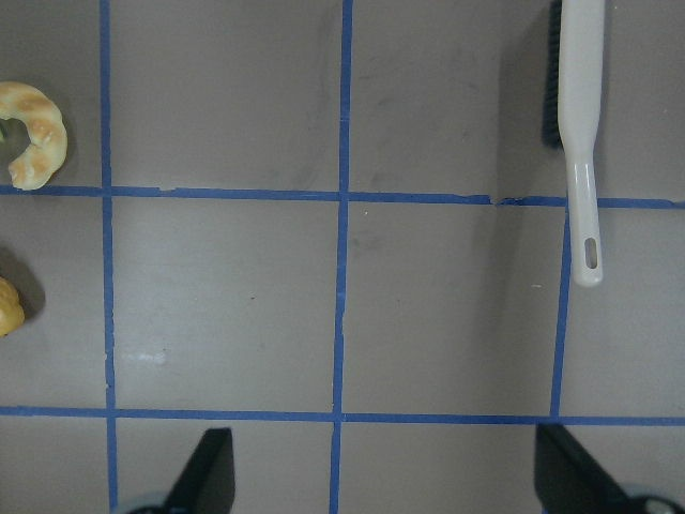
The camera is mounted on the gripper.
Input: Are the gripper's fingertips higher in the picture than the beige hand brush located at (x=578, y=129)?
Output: no
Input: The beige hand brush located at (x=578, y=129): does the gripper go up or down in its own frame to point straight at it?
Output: up
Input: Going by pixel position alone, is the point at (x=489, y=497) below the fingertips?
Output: yes
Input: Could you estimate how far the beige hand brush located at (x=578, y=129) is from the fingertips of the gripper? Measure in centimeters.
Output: about 39.6 centimeters
